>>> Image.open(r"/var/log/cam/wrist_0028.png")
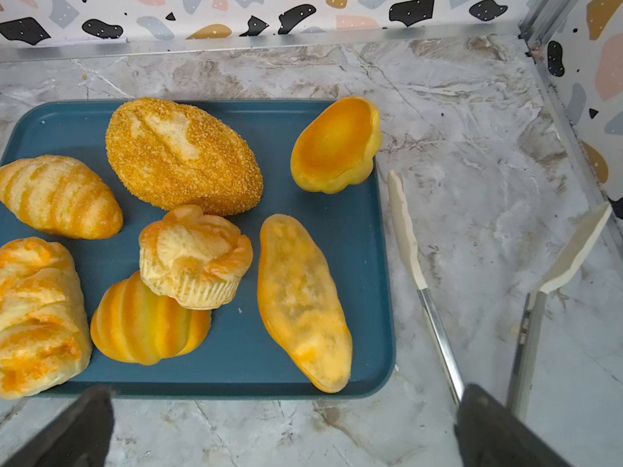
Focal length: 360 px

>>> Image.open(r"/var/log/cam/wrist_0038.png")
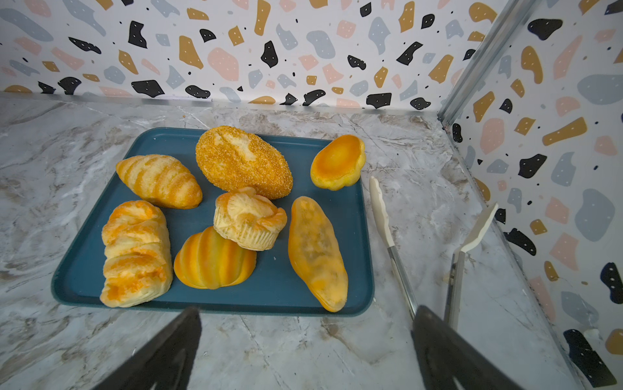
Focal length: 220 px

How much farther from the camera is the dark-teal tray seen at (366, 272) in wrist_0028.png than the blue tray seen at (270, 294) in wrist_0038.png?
51 mm
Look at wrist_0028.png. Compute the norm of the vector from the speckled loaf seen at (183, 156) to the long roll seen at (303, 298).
approximately 151 mm
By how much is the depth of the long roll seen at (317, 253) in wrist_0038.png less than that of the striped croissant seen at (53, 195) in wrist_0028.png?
47 mm
